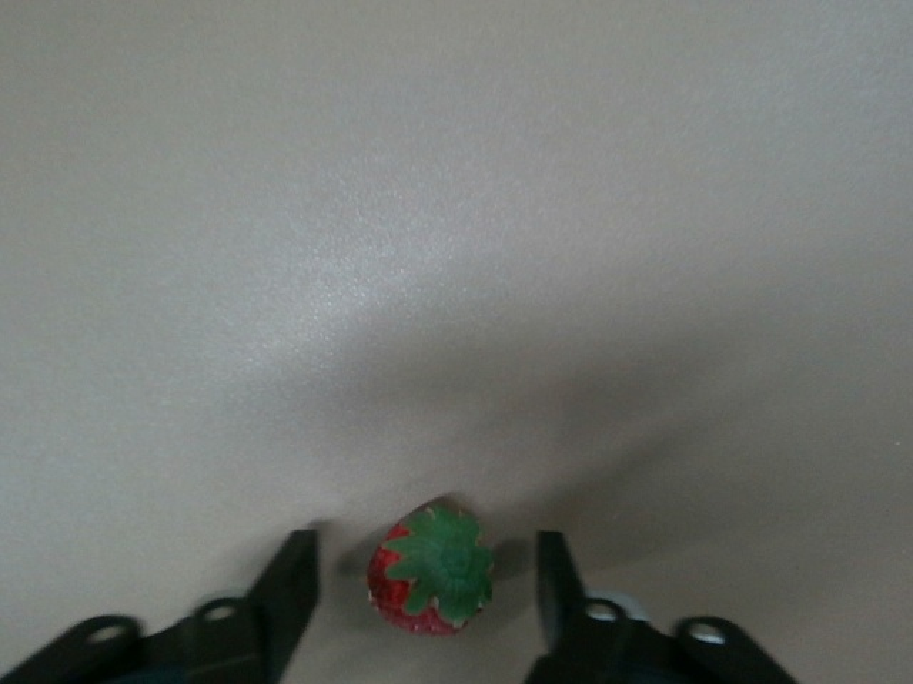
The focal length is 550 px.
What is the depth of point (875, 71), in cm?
15.6
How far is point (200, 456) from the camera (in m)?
0.16
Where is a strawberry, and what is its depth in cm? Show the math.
Position in the image: (430, 569)
Opposite edges: (384, 618), (479, 527)
Size in the image = √((479 - 384)² + (618 - 527)²) = 132 px
Real size ≈ 3.4 cm
Distance from the camera = focal length × real size / size in the image = 550 × 3.4 / 132 = 14.2 cm
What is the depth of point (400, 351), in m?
0.16
